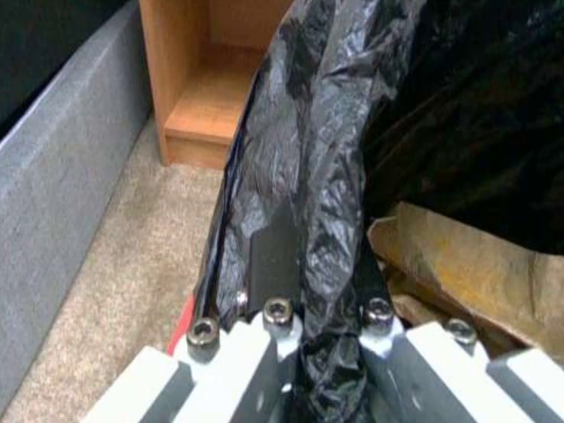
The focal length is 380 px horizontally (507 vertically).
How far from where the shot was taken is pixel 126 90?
0.69 metres

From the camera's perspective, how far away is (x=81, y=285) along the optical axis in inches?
21.26

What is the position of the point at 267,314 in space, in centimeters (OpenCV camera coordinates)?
(-0.4, 1.9, 9.3)

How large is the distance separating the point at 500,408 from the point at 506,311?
0.597 ft

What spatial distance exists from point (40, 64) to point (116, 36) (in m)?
0.17

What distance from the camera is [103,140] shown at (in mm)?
611

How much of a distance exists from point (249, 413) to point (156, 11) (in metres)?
0.63

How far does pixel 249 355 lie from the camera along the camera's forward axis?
0.264 feet

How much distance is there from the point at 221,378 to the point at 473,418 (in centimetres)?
4.7

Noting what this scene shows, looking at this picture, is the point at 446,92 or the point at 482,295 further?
the point at 482,295

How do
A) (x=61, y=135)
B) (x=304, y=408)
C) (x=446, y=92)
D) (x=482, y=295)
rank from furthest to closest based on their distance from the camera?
(x=61, y=135), (x=482, y=295), (x=446, y=92), (x=304, y=408)

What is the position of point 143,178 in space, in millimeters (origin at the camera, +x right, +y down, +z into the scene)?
(-261, -46, 691)

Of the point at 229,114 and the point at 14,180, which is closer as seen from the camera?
the point at 14,180

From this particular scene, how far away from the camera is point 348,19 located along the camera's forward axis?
0.11 meters

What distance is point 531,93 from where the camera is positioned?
191 millimetres

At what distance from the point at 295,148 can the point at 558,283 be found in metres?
0.19

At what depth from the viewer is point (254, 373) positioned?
76 millimetres

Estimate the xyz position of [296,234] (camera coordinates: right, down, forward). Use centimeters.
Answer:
(0.4, 0.5, 11.1)

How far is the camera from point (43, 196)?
46.2 cm

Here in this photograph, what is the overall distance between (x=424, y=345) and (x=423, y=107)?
0.14 meters

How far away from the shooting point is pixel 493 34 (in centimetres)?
17.0

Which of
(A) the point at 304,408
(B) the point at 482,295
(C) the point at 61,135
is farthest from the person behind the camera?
(C) the point at 61,135
